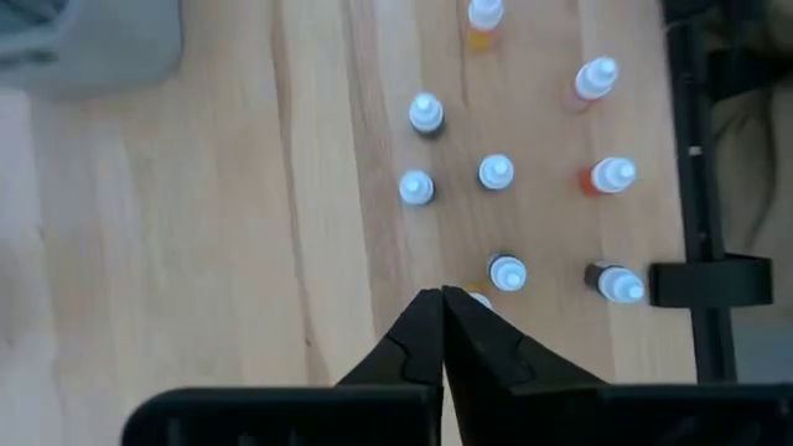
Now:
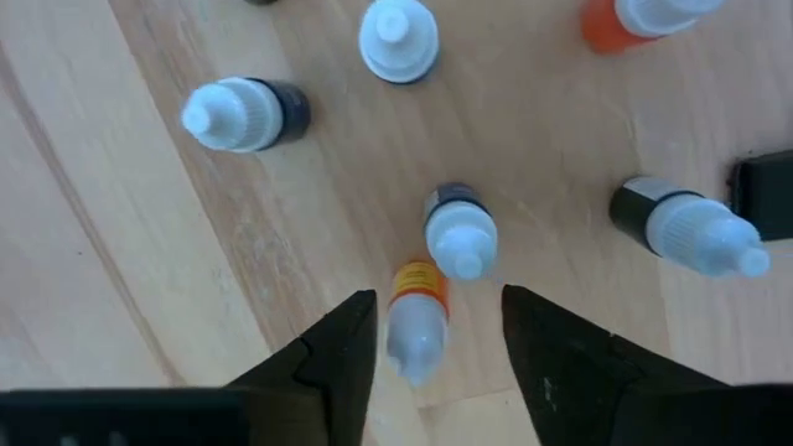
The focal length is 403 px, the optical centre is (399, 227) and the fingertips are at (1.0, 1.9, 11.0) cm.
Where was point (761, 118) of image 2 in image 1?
[663, 244]
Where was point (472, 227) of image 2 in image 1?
[514, 268]
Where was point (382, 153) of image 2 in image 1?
[469, 223]
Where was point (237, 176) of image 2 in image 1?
[387, 215]
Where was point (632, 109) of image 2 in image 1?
[600, 226]
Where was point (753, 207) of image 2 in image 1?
[659, 288]
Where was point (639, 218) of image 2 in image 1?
[596, 278]
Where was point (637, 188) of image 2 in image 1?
[598, 264]
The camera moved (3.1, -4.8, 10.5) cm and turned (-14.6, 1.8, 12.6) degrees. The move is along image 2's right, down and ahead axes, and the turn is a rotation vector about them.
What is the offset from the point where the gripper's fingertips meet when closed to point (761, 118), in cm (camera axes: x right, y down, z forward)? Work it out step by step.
Match in image 1: (663, 244)
Lens distortion: small
Corrected for the turn = (663, 244) rotated by (14.6, -1.8, -12.6) degrees = (641, 83)
Disparity in x = 641 - 761 = -120 px
Pixels from centre = 641 - 399 = 242 px
Depth = (focal length × move right - pixels from centre × move ahead) / disparity = (403 × 3.1 - 242 × 10.5) / (-120) = (1249.3 - 2541) / (-120) = -1291.7 / (-120) = 10.8 cm
Right of the camera = (x - centre x) × depth / focal length = (761 - 399) × 10.8 / 403 = 9.7 cm
Down from the camera = (y - centre y) × depth / focal length = (118 - 227) × 10.8 / 403 = -2.9 cm
From the fingertips = (right, down, depth) - fingertips = (9.7, -2.9, 10.8) - (1.0, 1.9, 11.0) = (8.7, -4.8, -0.2) cm
Between the fingers? no
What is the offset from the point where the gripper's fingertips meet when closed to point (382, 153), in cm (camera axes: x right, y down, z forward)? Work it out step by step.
Match in image 1: (469, 223)
Lens distortion: small
Corrected for the turn = (469, 223) rotated by (14.6, -1.8, -12.6) degrees = (444, 104)
Disparity in x = 444 - 382 = 62 px
Pixels from centre = 444 - 399 = 45 px
Depth = (focal length × move right - pixels from centre × move ahead) / disparity = (403 × 3.1 - 45 × 10.5) / 62 = (1249.3 - 472.5) / 62 = 776.8 / 62 = 12.5 cm
Right of the camera = (x - centre x) × depth / focal length = (382 - 399) × 12.5 / 403 = -0.5 cm
Down from the camera = (y - centre y) × depth / focal length = (153 - 227) × 12.5 / 403 = -2.3 cm
From the fingertips = (right, down, depth) - fingertips = (-0.5, -2.3, 12.5) - (1.0, 1.9, 11.0) = (-1.5, -4.2, 1.5) cm
Between the fingers? no
